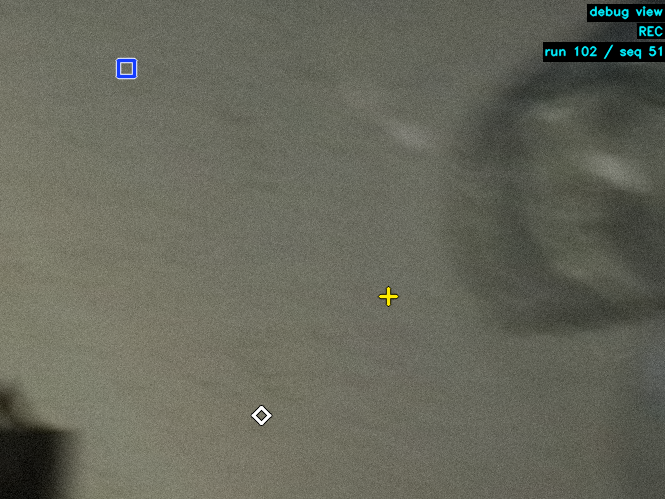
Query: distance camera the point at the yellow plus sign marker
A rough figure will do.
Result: Roughly 382 mm.
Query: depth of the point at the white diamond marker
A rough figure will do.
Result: Roughly 388 mm.
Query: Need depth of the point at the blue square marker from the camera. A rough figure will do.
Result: Roughly 337 mm.
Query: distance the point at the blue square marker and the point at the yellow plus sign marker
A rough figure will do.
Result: Roughly 107 mm.
